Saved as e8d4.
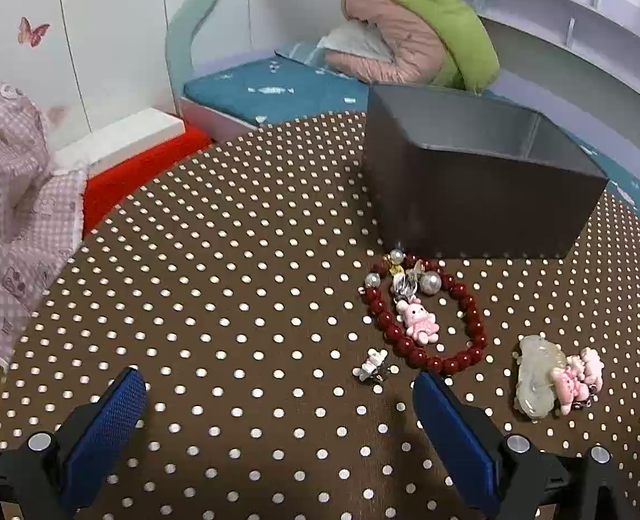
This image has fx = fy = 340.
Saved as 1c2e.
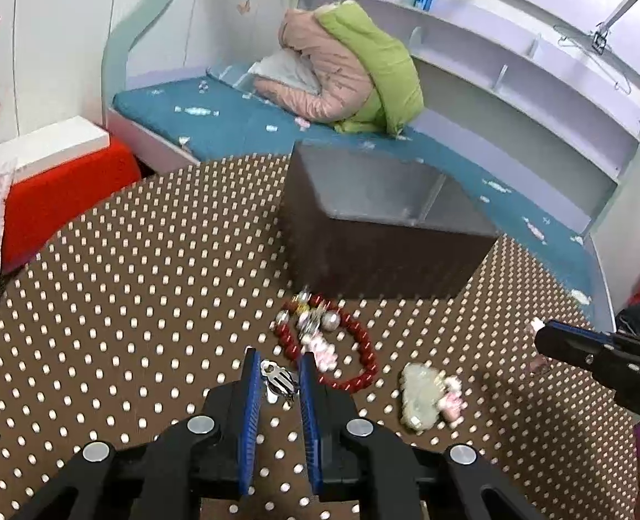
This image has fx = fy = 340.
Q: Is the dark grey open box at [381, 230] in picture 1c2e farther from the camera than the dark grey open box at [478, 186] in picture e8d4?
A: yes
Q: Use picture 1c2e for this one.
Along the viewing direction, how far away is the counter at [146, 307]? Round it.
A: 18 centimeters
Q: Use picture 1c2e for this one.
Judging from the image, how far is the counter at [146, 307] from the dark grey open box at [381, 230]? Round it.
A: 15 centimeters
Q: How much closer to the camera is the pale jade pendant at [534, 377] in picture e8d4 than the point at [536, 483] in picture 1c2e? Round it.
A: 3 centimeters
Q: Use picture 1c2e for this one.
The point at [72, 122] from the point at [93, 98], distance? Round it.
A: 16 centimeters
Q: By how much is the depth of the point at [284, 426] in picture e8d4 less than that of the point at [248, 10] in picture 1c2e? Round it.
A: 125 centimeters
